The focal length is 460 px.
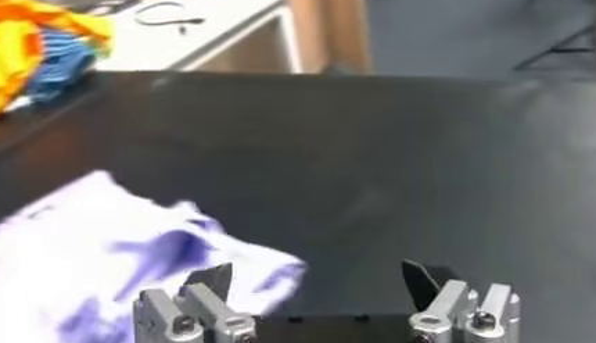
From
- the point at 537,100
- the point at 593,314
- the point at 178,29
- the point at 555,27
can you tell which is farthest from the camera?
the point at 555,27

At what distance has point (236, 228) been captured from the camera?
406mm

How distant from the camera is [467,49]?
8.372 ft

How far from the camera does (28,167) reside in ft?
1.99

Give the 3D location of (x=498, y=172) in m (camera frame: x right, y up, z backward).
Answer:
(0.171, -0.001, -0.391)

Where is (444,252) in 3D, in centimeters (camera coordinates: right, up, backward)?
(10.6, -5.8, -33.2)

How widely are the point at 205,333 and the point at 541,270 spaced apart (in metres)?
0.24

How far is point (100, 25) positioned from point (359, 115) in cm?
68.0

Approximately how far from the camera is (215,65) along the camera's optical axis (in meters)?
2.54

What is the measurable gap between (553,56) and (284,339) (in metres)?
2.46

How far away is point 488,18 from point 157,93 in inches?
107.24

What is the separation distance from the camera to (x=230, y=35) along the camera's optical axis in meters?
1.06

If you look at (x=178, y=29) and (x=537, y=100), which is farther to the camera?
(x=178, y=29)

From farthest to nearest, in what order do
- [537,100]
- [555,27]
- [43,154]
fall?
[555,27]
[43,154]
[537,100]

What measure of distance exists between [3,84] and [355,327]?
866 mm

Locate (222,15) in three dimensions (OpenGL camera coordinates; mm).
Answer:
(-181, 371, -1085)

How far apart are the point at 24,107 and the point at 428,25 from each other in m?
2.71

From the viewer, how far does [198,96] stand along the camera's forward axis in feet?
2.22

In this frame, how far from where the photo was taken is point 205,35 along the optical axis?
3.288ft

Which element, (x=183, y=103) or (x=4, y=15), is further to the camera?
(x=4, y=15)

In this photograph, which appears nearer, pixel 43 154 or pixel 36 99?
pixel 43 154

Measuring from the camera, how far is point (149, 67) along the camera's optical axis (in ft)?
2.89

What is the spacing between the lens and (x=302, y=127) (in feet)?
1.74
